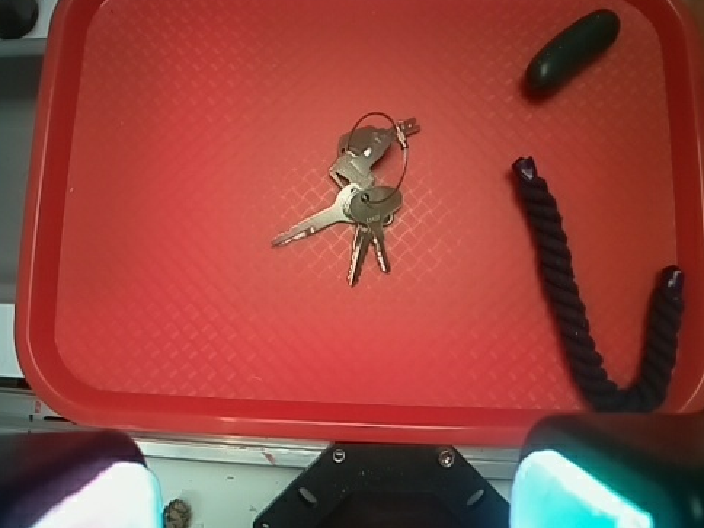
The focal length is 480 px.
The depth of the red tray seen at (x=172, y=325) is 278 millimeters.
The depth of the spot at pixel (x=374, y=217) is 292 millimeters.
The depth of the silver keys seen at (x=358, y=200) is 292 millimeters.
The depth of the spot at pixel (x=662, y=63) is 320 millimeters.
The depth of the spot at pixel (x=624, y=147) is 309 millimeters.
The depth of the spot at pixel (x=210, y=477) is 271 millimeters.
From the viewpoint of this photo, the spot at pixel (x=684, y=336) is 289 millimeters away.
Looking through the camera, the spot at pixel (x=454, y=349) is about 286 millimeters away.
